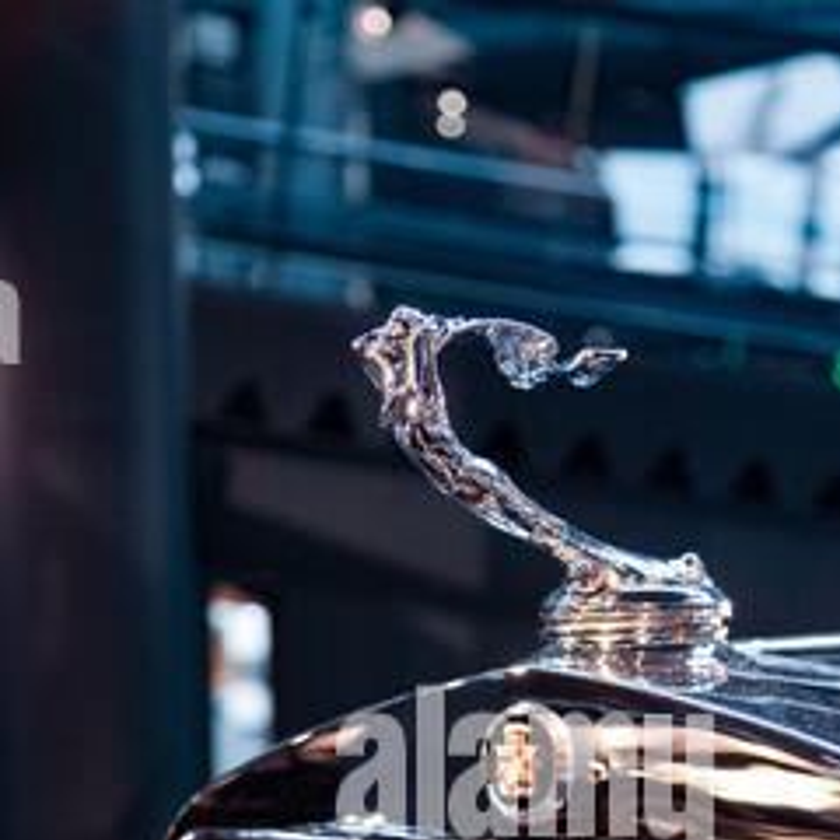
[INFO] pixel (628, 624) distance from viewpoint (cm): 149
[INFO] the chrome hood ornament depth from viewpoint (cm): 150
[INFO] pixel (376, 806) distance from viewpoint (cm): 150
[INFO] dist the chrome hood ornament at (596, 572) to pixel (376, 806) (cm): 12
[INFO] pixel (614, 694) camera range (cm): 142
[INFO] range to pixel (544, 792) (cm): 143
